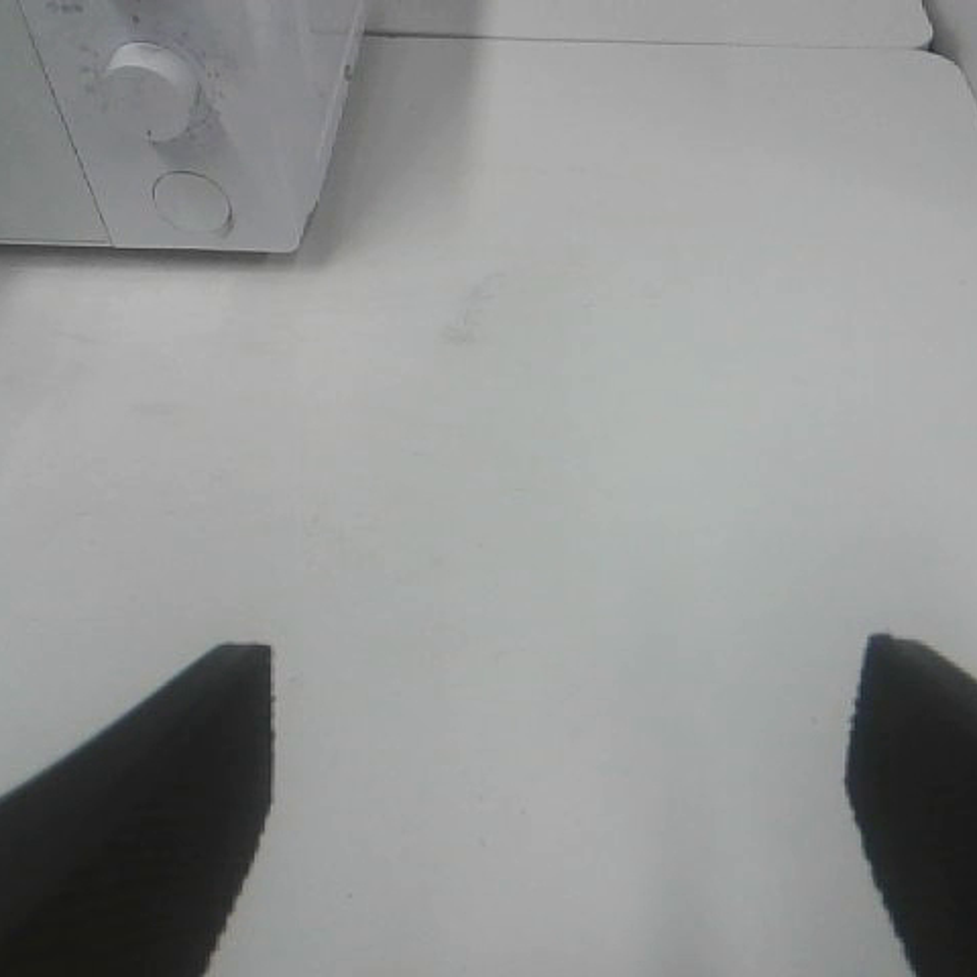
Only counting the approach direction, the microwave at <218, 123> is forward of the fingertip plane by 37.9 cm.
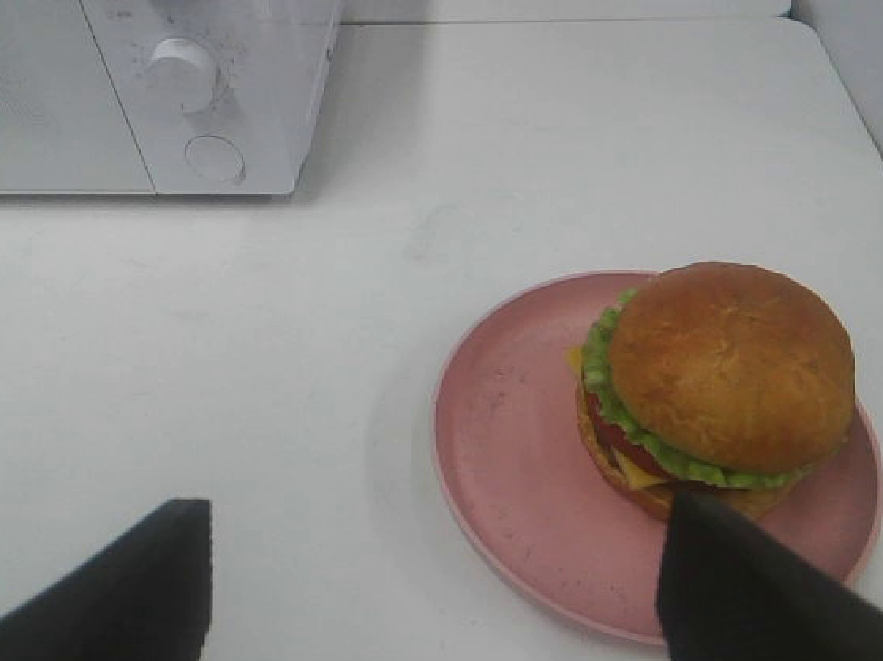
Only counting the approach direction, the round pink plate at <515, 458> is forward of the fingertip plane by 25.2 cm.
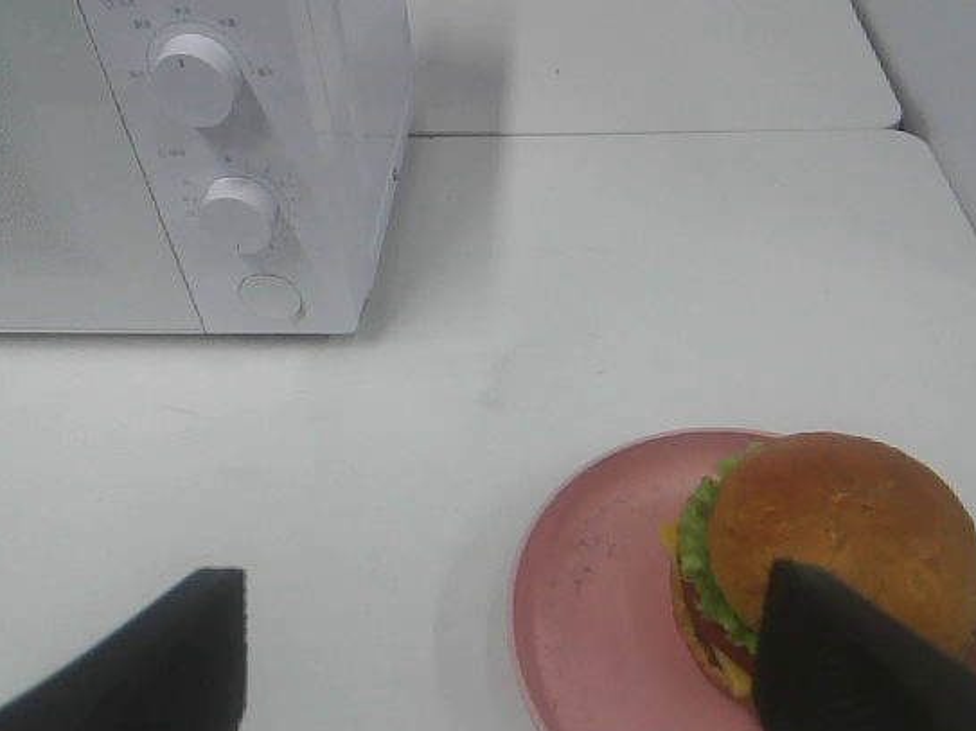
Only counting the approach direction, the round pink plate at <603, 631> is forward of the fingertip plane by 24.5 cm.
